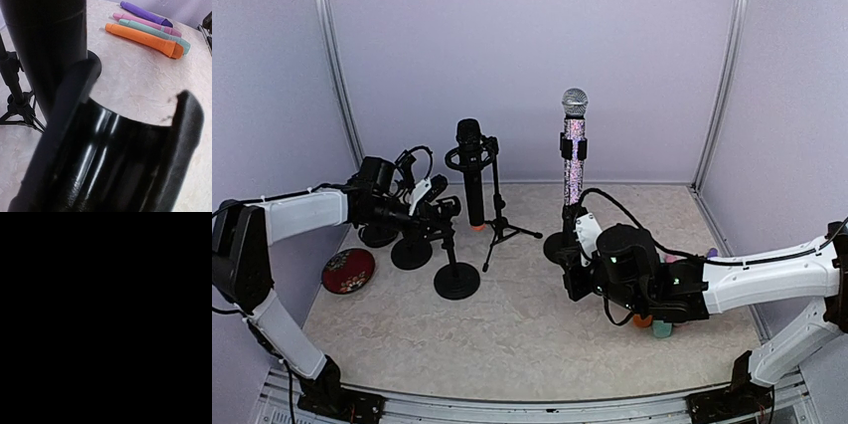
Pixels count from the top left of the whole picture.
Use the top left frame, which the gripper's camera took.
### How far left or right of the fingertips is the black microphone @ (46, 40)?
Left by 16 millimetres

